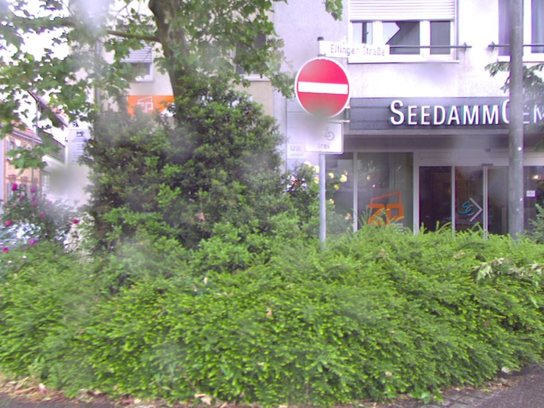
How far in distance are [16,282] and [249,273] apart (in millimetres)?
2418

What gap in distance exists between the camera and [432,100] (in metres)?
11.3

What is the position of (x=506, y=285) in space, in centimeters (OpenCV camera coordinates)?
(214, 73, 541)

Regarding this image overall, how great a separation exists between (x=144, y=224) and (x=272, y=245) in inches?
60.1

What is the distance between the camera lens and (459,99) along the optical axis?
11383 mm

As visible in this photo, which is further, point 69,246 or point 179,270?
point 69,246

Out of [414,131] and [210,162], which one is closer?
[210,162]

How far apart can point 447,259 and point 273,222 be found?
167 centimetres

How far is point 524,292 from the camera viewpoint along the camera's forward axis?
5.42 m

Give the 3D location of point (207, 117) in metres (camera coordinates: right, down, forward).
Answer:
(-0.73, -0.94, 6.13)

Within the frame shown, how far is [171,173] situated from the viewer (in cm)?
612

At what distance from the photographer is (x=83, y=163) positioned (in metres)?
6.48

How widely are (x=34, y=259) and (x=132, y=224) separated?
4.38ft

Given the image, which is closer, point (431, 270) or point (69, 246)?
point (431, 270)

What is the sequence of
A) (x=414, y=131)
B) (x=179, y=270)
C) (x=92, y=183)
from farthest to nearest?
1. (x=414, y=131)
2. (x=92, y=183)
3. (x=179, y=270)

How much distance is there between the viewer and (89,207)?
6270 millimetres

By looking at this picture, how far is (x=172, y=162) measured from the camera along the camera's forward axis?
20.7 ft

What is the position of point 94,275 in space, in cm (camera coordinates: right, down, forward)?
(-180, 70, 539)

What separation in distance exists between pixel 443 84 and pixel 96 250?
8030 mm

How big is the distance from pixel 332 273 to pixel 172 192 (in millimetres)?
2061

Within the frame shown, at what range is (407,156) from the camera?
14.3m

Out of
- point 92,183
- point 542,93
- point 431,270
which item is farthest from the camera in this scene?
point 542,93

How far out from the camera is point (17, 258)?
18.8 ft
